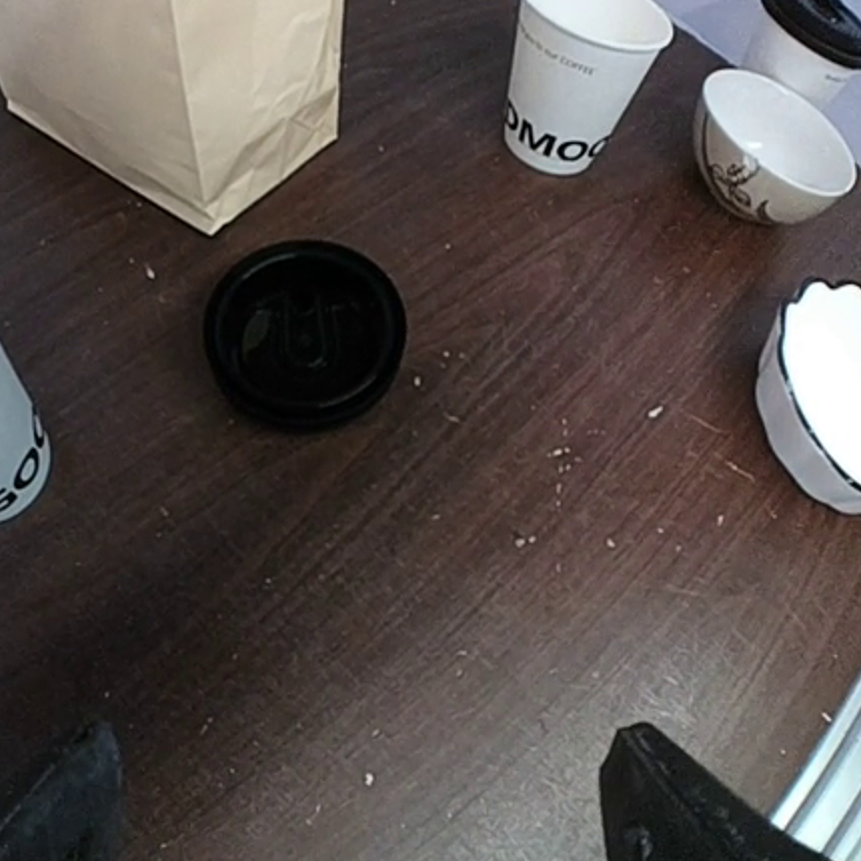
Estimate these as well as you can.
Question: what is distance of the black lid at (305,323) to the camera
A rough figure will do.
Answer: 31 centimeters.

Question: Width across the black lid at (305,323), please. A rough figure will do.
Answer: 9 centimeters.

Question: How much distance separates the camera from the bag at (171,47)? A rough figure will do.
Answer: 24 centimeters.

